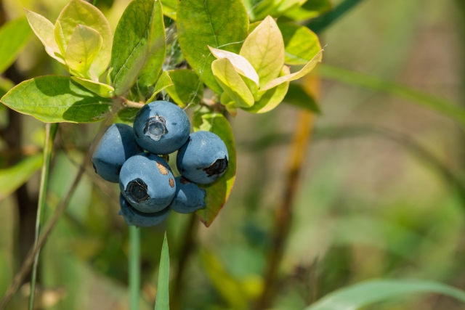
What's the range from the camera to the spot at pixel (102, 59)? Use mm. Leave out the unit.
173
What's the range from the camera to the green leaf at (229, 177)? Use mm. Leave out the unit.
182
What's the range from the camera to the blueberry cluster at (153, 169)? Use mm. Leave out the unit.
162
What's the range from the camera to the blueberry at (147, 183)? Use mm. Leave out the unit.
159
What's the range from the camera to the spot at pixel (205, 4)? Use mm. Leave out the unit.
167
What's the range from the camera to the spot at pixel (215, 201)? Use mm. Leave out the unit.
183
